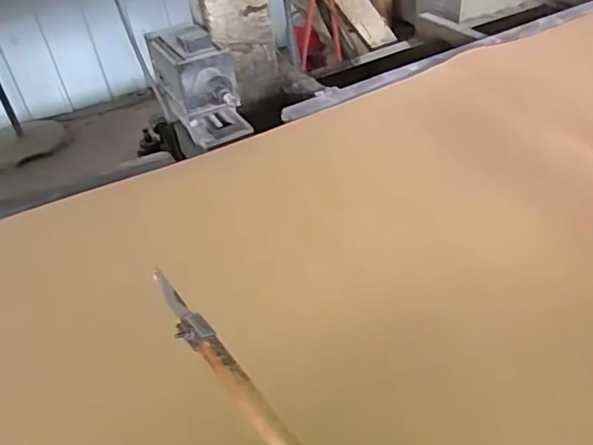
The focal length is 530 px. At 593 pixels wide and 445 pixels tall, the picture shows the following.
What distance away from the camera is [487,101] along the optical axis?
1.414 meters

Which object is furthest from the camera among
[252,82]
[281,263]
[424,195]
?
[252,82]

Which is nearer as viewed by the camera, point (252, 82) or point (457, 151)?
point (457, 151)

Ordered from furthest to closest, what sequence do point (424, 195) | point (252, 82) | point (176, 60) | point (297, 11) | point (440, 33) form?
point (297, 11) > point (440, 33) > point (252, 82) > point (176, 60) > point (424, 195)

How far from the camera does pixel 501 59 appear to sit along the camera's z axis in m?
1.478

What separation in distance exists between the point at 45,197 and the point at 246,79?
2.366 feet

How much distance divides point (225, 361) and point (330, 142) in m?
0.939

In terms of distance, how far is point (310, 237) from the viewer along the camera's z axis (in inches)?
30.44

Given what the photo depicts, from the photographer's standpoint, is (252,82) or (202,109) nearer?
(202,109)

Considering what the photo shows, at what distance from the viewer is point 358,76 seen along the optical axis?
79.12 inches

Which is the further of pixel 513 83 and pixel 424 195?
pixel 513 83

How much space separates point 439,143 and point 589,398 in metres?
0.700

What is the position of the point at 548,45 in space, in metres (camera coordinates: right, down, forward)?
(0.711, -0.500, 1.475)

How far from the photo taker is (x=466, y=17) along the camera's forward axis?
7.064 ft

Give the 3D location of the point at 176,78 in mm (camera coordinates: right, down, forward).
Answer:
(-294, -353, 1324)

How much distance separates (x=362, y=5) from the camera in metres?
1.956

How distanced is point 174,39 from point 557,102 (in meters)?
0.985

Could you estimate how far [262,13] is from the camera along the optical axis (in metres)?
1.544

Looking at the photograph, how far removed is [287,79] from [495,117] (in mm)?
646

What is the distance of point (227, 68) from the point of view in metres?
1.324

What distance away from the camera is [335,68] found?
1970 mm

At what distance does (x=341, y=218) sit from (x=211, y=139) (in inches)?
25.88

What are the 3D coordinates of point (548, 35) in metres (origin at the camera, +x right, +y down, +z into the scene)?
(0.727, -0.540, 1.506)
